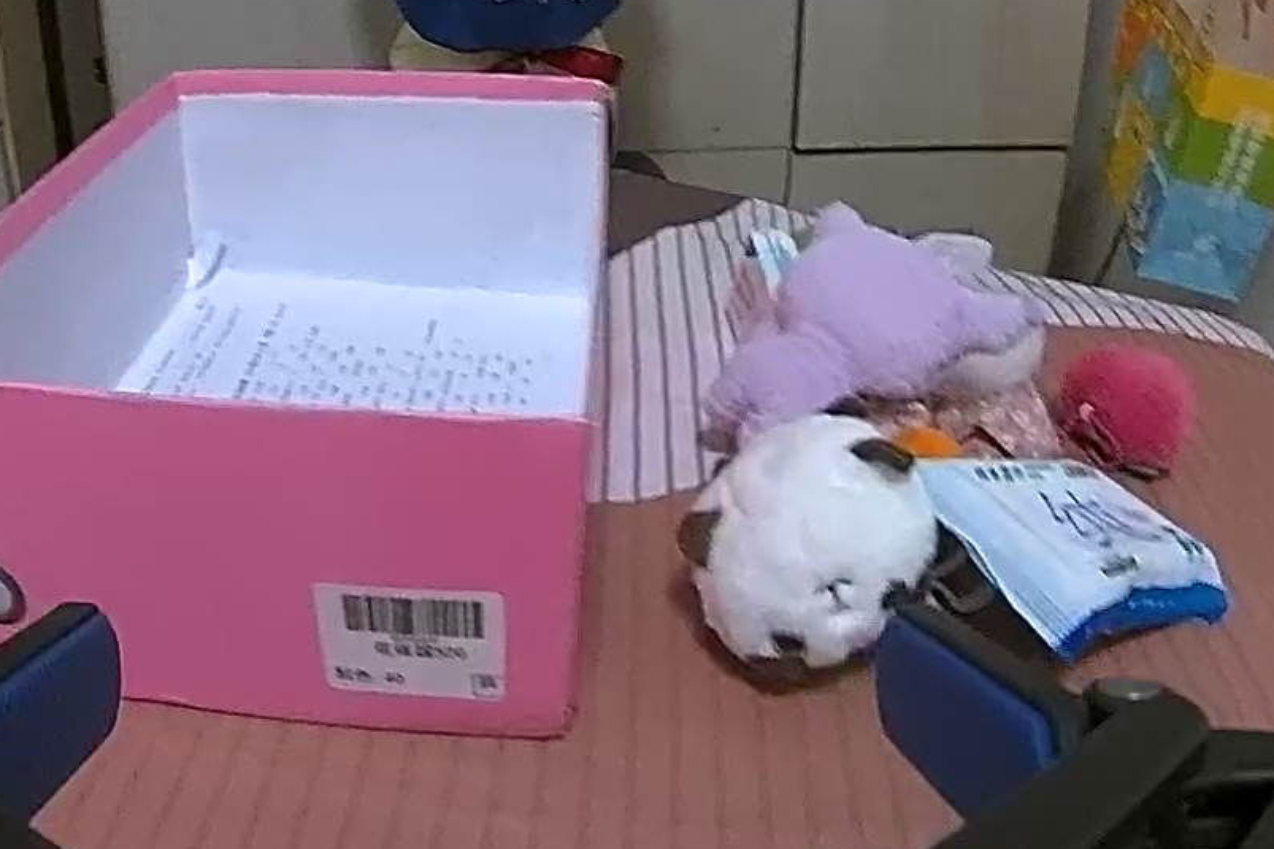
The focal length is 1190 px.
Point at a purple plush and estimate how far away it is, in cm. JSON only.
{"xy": [873, 315], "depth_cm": 41.4}
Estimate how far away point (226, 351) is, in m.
0.524
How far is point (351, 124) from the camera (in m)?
0.540
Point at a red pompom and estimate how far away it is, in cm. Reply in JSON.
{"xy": [1120, 400], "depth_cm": 42.9}
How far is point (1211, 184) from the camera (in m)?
0.796
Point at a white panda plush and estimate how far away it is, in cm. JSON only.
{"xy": [811, 530], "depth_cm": 31.9}
